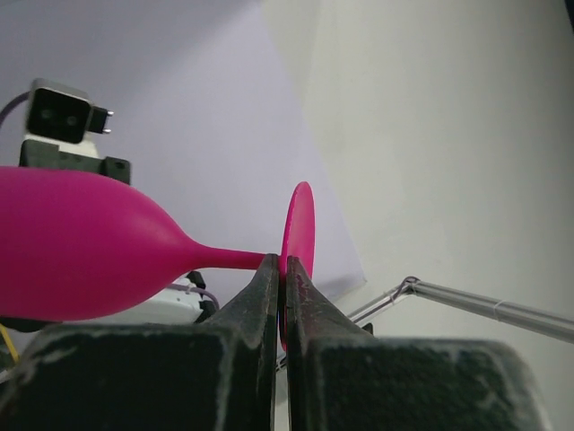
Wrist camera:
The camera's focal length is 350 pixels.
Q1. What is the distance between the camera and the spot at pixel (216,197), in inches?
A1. Approximately 35.3 in.

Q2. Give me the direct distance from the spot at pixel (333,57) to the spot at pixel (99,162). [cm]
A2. approx 88.1 cm

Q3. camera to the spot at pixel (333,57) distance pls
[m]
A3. 1.011 m, roughly.

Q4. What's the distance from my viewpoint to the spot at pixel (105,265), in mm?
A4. Around 141 mm.

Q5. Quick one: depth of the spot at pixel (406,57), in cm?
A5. Around 109.0 cm.

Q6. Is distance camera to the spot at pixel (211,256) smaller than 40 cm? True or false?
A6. true

